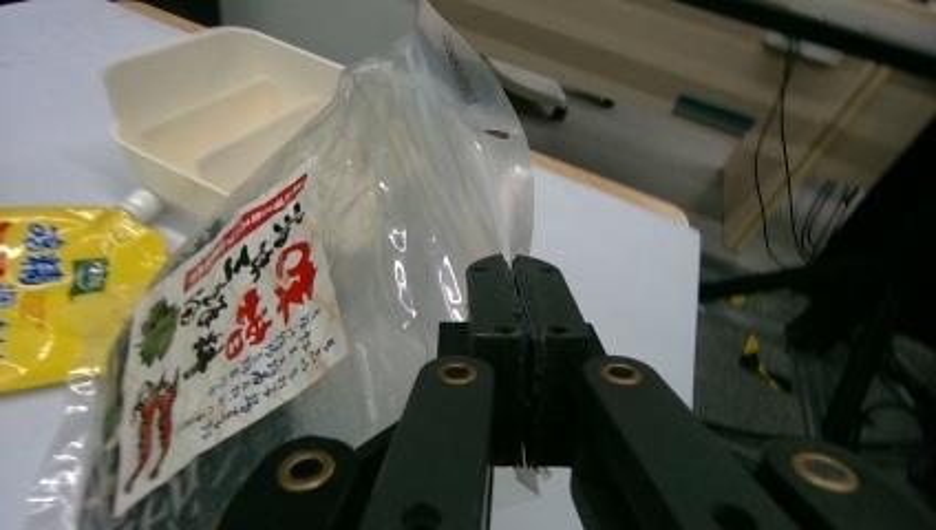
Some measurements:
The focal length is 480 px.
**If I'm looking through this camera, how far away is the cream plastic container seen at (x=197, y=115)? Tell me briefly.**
0.36 m, roughly.

